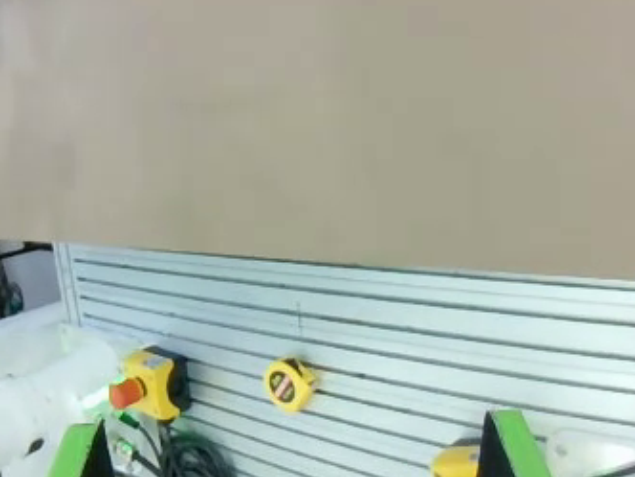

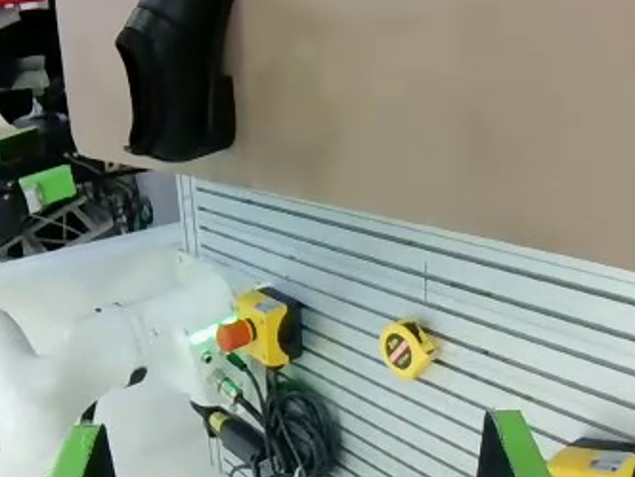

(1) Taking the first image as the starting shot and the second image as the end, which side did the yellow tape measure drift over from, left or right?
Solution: left
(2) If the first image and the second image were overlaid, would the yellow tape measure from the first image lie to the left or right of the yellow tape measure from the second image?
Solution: left
